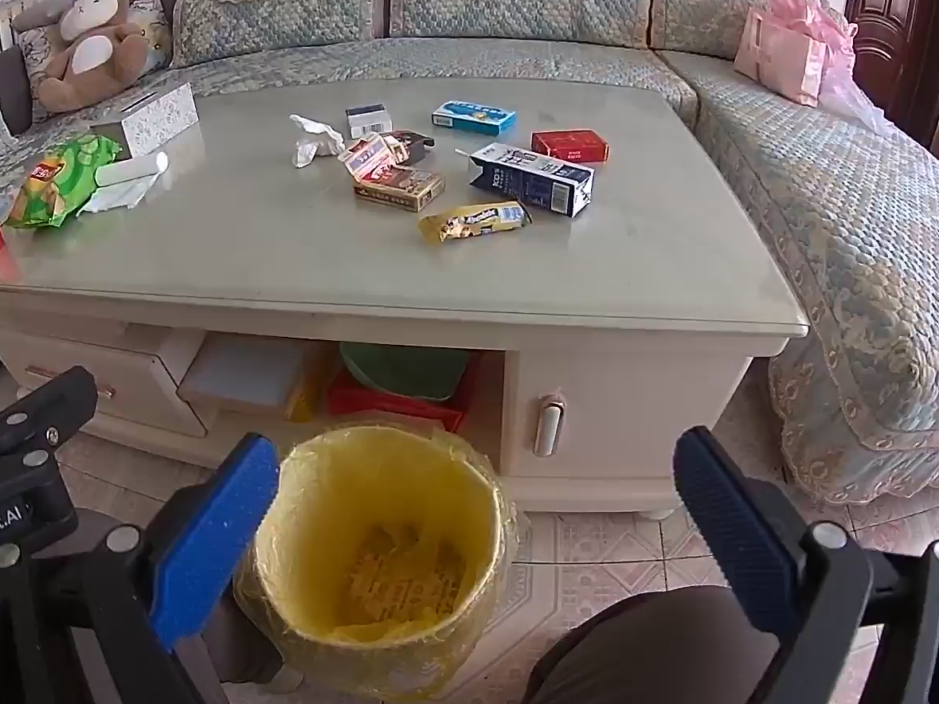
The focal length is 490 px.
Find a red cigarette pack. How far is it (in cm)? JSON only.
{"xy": [569, 145], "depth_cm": 59.6}
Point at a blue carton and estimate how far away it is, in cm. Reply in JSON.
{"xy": [455, 112], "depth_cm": 69.0}
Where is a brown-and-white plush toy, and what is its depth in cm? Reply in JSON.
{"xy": [101, 58], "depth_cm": 127.4}
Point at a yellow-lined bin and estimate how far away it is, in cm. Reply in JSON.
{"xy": [375, 569], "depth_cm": 62.9}
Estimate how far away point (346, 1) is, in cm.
146.7
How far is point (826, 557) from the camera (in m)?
0.062
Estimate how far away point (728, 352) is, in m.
0.410
